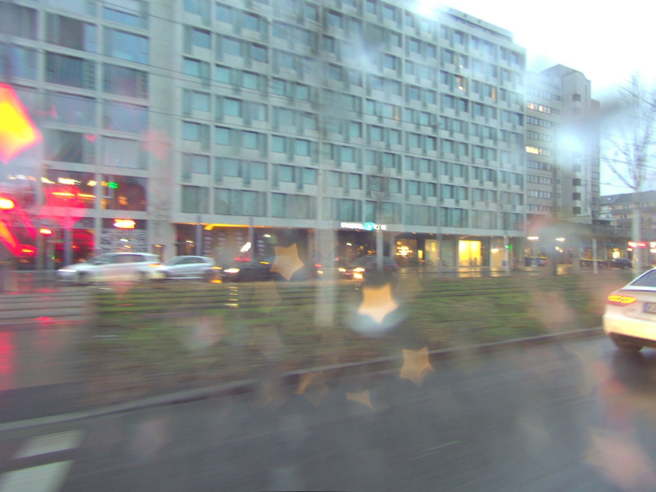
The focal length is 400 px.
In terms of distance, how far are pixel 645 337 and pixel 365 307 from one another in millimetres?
5422

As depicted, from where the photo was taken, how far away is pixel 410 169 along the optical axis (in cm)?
4996

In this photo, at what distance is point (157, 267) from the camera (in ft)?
67.7

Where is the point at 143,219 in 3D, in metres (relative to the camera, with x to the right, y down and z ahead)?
(-16.87, -2.30, 35.95)

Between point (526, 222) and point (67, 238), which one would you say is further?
point (526, 222)

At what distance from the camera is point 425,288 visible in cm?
1451

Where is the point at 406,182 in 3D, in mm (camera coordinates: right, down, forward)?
(9495, -7412, 49626)

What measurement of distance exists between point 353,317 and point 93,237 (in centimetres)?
3290

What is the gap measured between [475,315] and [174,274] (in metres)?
19.7

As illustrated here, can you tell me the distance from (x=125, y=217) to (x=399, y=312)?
33000mm

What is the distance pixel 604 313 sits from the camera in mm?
5509

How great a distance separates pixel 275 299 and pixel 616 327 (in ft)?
25.0

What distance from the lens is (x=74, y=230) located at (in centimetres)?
3314

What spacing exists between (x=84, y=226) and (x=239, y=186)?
13.8 metres

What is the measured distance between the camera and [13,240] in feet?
43.0

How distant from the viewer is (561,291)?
14.1 metres

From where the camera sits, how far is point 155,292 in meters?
12.3

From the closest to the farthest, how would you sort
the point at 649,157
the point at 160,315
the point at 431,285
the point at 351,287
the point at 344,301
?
the point at 160,315
the point at 344,301
the point at 649,157
the point at 351,287
the point at 431,285

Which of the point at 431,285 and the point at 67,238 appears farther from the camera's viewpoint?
the point at 67,238

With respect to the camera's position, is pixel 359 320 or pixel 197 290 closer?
pixel 359 320

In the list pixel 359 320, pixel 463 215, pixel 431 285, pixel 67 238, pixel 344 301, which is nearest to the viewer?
pixel 359 320

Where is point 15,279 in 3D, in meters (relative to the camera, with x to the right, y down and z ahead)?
(-10.58, 1.08, 13.13)

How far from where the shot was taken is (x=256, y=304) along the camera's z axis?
374 inches
